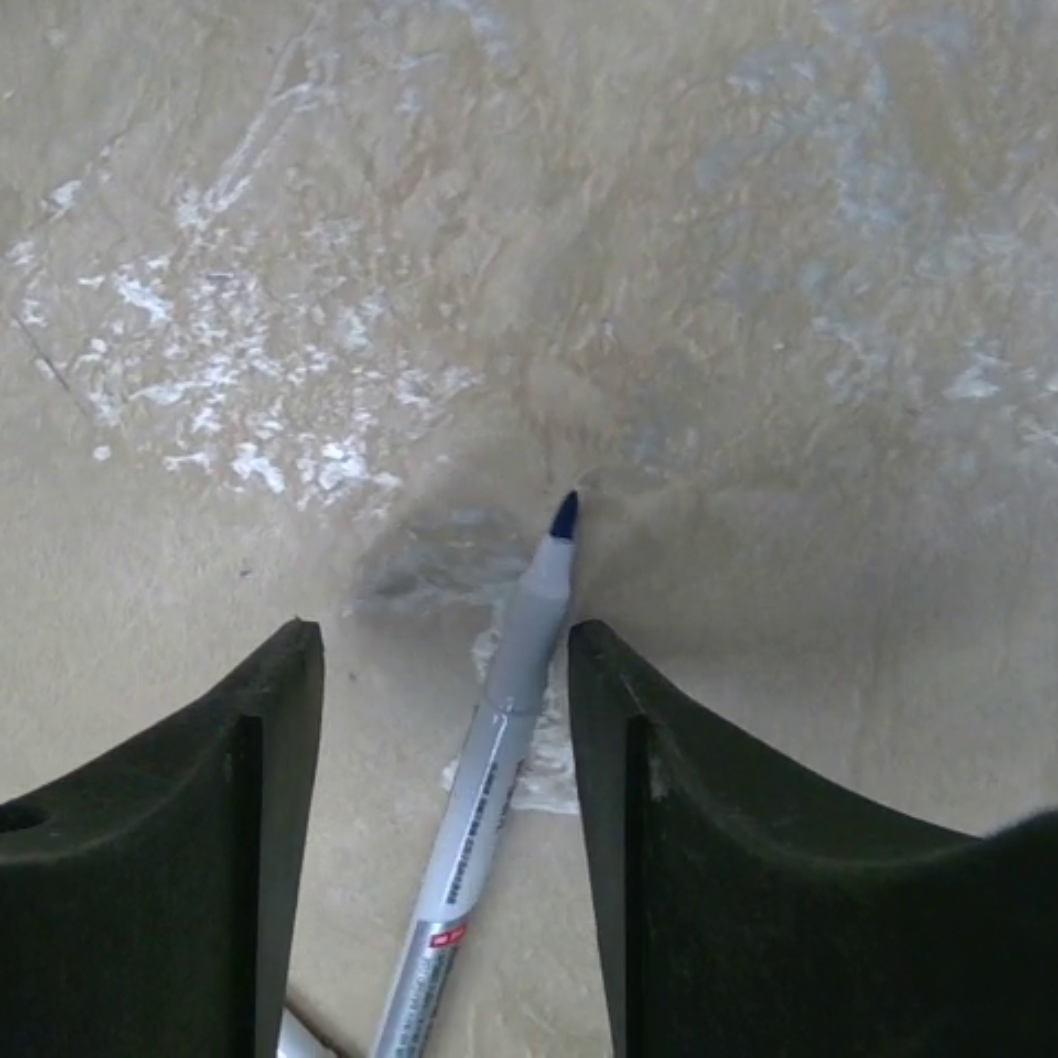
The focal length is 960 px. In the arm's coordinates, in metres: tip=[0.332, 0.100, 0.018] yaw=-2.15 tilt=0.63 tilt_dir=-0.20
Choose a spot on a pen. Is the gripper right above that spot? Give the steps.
Pen: pixel (503, 717)
Where the gripper would land: (454, 627)
Gap right in the image ≈ 0.008 m
Gap up in the image ≈ -0.016 m
Image right, in the arm's axes = (cos(yaw), sin(yaw)) = (cos(-2.15), sin(-2.15)) = (-0.547, -0.837)
Image up, in the arm's axes = (-sin(yaw), cos(yaw)) = (0.837, -0.547)
Move = gap right × image right + gap up × image up = 0.008 × (-0.547, -0.837) + (-0.016) × (0.837, -0.547) = (-0.018, 0.002) m
Goal = tip + move = (0.332, 0.100) + (-0.018, 0.002) = (0.314, 0.102) m
Distance to move = √((-0.018)² + 0.002²) = 0.018 m
Lined up (within 0.02 m)? 0.018 < 0.02, so yes
